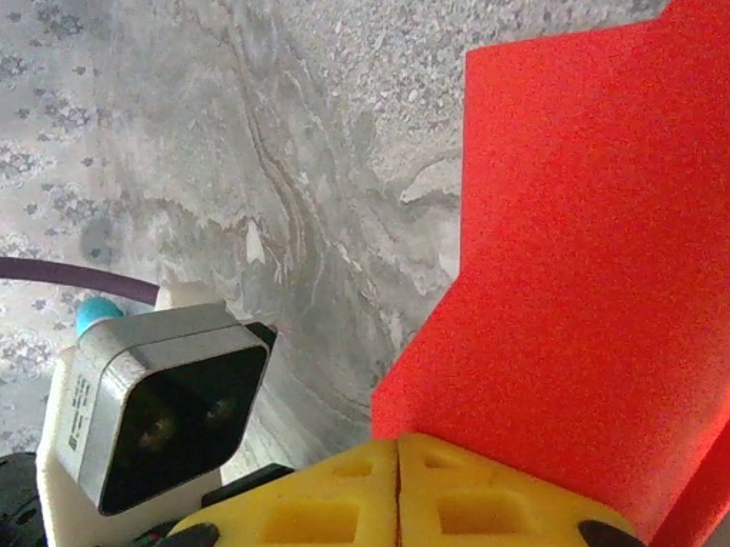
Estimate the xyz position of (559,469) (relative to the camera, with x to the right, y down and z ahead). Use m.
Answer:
(0.025, 0.025, 0.071)

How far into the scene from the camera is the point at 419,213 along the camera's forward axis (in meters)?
0.128

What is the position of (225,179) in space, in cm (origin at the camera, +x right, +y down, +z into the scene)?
(-6.3, -4.3, 25.5)

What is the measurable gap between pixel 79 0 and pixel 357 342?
73.4cm

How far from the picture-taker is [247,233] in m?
0.234

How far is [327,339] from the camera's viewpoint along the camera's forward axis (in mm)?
177

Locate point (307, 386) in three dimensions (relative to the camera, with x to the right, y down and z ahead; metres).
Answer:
(-0.020, 0.039, 0.195)

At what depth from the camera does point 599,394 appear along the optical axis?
2.62 inches

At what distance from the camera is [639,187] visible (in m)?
0.060

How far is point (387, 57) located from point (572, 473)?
4.02 inches

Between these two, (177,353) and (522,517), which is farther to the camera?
(177,353)

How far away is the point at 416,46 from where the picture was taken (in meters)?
0.123

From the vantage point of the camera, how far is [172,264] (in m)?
0.375

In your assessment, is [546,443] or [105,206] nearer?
[546,443]

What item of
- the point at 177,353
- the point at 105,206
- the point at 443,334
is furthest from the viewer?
the point at 105,206

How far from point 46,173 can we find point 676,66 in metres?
0.756

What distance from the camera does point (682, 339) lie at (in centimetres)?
6.1

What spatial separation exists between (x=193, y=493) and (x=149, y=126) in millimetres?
298

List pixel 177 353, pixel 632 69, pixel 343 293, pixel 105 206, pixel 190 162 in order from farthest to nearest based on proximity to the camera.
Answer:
1. pixel 105 206
2. pixel 190 162
3. pixel 343 293
4. pixel 177 353
5. pixel 632 69

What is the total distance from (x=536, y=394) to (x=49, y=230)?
2.407ft

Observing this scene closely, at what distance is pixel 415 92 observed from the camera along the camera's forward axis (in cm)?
12.5

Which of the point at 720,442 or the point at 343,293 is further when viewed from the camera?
the point at 343,293
